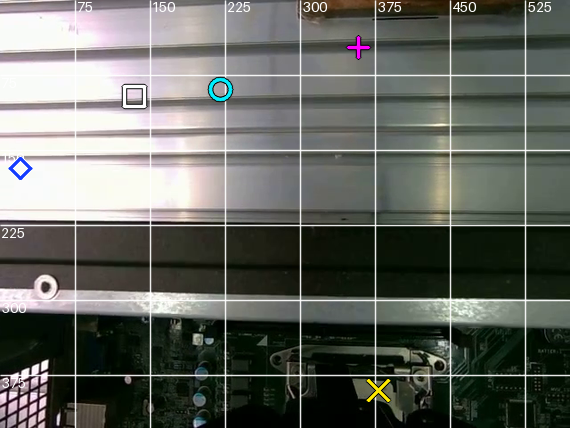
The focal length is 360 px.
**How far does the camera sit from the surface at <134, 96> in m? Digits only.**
0.258

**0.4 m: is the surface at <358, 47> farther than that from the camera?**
No

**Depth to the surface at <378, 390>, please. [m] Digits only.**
0.198

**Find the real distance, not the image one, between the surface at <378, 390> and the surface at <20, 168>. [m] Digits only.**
0.293

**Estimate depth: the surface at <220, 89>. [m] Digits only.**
0.253

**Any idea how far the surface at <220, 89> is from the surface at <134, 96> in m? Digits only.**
0.064

